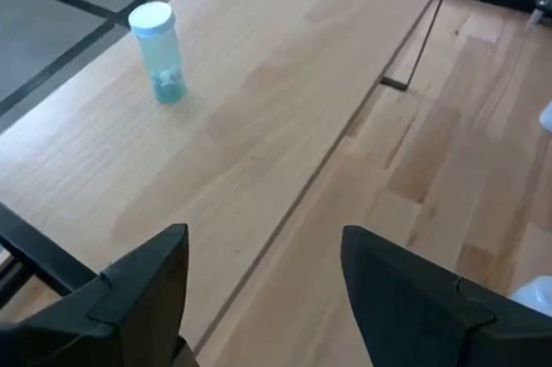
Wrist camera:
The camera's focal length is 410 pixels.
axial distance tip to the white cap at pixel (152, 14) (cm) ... 16.2
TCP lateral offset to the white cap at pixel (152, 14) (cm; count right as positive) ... -6.0
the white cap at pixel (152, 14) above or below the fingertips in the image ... above
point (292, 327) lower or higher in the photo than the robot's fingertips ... lower
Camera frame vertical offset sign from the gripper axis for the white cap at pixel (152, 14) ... up
